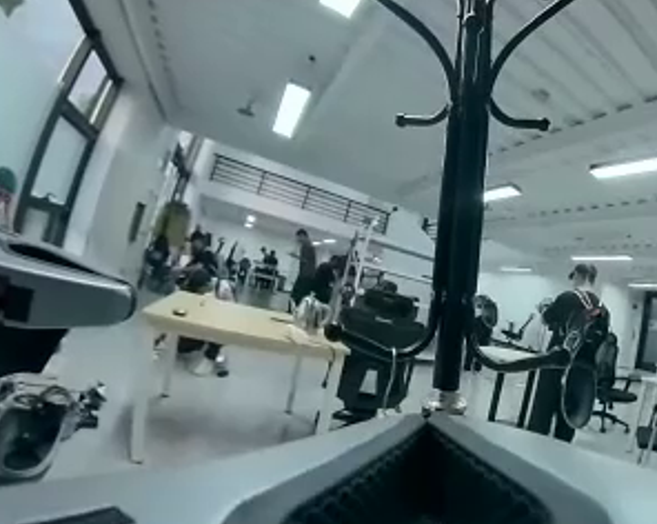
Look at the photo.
Which of the rack located at (476, 114) or point (196, 363) is the shorter distance from the camera?
=> the rack located at (476, 114)
Please report the distance between the lens and point (180, 98).
=> 3.90 metres
What's the distance to point (460, 276) from the camera position?
=> 0.34 metres
I'm trying to tell which is farther from the camera, point (564, 427) or point (194, 367).
=> point (194, 367)
